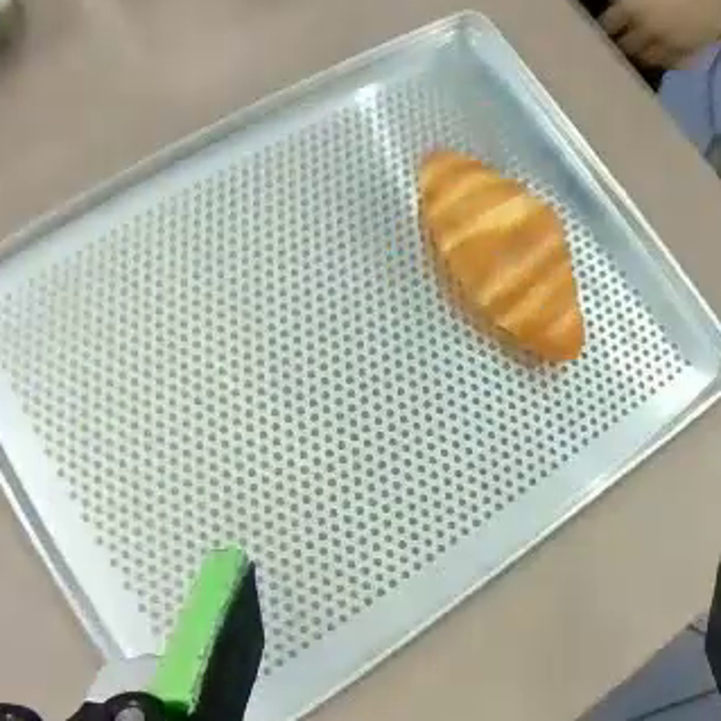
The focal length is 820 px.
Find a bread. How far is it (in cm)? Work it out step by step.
Pixel: (498, 238)
Opposite edges: (447, 151), (568, 358)
Size in the image = sqrt((568 - 447)^2 + (358 - 151)^2) = 240 px
Actual size: about 13.9 cm
Depth = focal length * actual size / size in the image = 820 * 13.9 / 240 = 47.5 cm
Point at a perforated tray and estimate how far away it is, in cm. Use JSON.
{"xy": [222, 351], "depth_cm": 43.6}
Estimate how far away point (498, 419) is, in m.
0.46
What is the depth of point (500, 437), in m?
0.46
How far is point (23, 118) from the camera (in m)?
0.45
